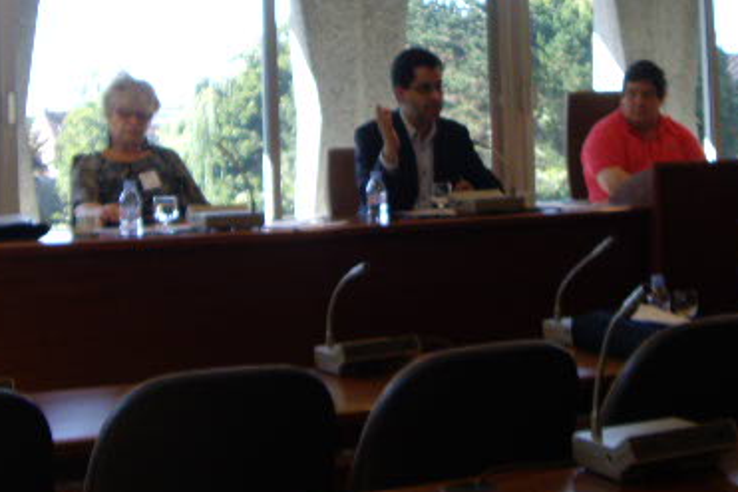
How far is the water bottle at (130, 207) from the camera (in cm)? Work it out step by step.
Opposite edges: (131, 179), (130, 235)
Actual span ≈ 17.7 cm
Span in pixels = √((131 - 130)² + (235 - 179)²) = 56 px
Focal length ≈ 1400 px
Distance from the camera = focal length × actual span / span in pixels = 1400 × 17.7 / 56 = 442.5 cm
